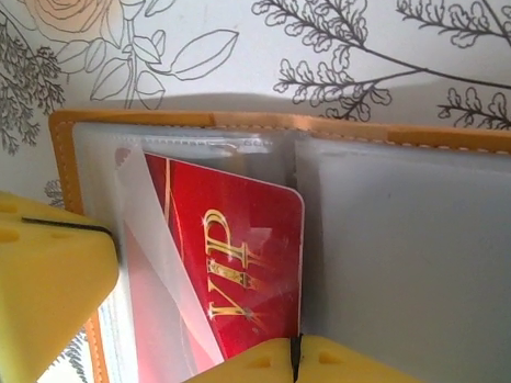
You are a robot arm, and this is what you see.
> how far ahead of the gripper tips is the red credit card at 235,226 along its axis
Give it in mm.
10
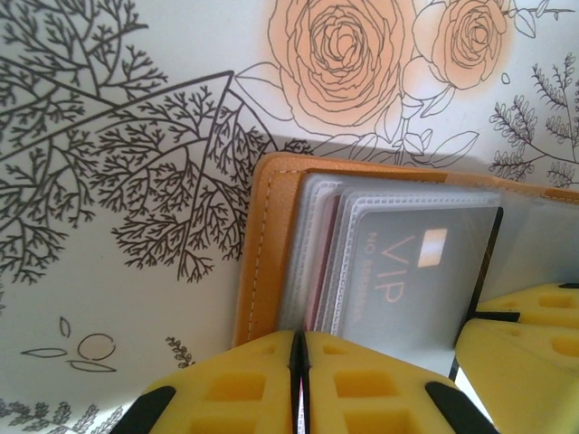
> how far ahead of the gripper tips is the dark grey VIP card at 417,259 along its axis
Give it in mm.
12
